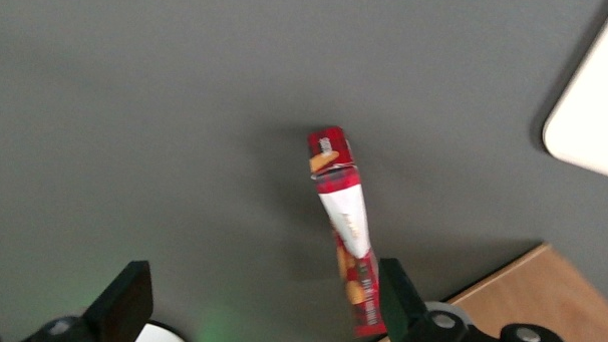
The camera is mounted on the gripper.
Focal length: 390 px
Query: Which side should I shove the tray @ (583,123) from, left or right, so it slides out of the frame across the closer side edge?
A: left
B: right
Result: A
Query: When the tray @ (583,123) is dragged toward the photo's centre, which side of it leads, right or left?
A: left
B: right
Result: A
